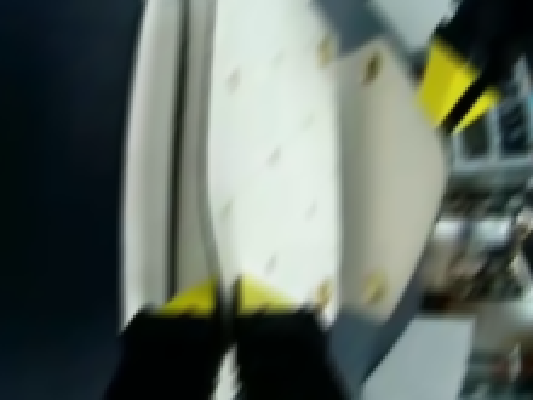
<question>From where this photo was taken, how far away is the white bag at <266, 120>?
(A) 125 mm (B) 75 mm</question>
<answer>A</answer>
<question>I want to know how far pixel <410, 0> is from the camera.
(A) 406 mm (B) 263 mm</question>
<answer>A</answer>
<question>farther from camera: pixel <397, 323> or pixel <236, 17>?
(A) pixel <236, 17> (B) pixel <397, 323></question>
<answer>B</answer>
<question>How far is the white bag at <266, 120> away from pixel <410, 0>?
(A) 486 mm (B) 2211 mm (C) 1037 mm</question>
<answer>A</answer>
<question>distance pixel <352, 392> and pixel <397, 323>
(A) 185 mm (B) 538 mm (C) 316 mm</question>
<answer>A</answer>
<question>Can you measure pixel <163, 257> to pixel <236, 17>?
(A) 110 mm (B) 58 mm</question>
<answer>A</answer>
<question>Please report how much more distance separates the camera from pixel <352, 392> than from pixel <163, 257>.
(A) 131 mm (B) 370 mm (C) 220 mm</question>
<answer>C</answer>
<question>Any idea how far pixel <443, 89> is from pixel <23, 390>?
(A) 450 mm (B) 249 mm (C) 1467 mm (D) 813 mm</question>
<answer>B</answer>
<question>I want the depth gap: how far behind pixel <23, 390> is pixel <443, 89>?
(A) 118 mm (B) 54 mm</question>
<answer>B</answer>
